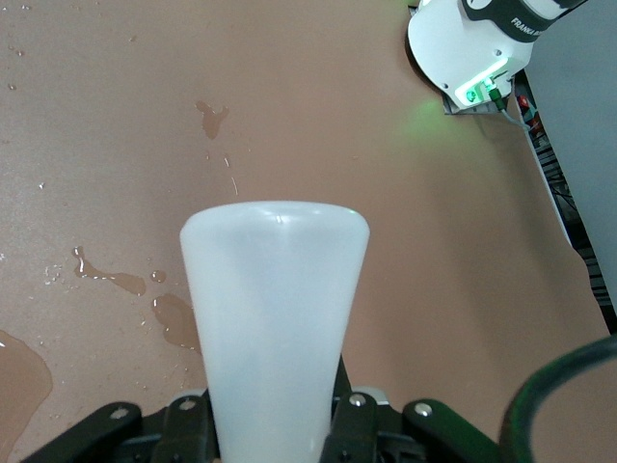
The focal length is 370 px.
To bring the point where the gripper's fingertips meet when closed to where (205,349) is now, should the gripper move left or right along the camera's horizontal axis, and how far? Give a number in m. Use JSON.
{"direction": "left", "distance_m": 0.025}

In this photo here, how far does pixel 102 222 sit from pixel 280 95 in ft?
0.750

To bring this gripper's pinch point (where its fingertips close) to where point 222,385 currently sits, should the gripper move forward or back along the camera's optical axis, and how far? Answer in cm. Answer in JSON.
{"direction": "back", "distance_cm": 4.5}

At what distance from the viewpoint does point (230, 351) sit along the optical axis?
0.391 feet

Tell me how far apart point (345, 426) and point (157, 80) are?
0.354m

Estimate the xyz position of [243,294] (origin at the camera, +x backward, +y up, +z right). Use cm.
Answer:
(-11.9, -2.0, -2.2)

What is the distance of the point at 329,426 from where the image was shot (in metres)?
0.117

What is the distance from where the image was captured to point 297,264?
120 mm

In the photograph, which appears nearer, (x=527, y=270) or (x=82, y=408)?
(x=82, y=408)

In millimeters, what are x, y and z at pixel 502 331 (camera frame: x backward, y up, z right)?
(-490, -130, 254)

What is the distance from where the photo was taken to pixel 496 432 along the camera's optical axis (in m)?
0.437

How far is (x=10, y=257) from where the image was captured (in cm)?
26.2

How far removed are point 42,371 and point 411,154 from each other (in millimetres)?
444

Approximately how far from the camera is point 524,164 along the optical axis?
624 mm

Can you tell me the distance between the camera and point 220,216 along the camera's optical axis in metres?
0.126

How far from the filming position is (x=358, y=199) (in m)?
0.430

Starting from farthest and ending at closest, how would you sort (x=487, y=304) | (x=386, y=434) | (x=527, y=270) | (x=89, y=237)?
(x=527, y=270) → (x=487, y=304) → (x=89, y=237) → (x=386, y=434)

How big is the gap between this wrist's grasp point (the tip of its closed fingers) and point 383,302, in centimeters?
26.1

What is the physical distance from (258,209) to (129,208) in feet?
0.750

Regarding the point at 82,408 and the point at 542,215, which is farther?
the point at 542,215

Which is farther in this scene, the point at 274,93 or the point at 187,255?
the point at 274,93

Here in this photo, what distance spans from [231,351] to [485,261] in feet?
1.547

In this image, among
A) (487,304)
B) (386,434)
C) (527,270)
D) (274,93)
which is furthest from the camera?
(527,270)

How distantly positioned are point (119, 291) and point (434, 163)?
16.32 inches

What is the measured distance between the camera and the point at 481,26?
0.459 meters

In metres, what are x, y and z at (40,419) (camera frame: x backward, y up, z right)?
(-0.247, -0.124, -0.181)

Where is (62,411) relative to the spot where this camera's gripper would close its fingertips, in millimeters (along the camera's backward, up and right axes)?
(-90, -63, -160)
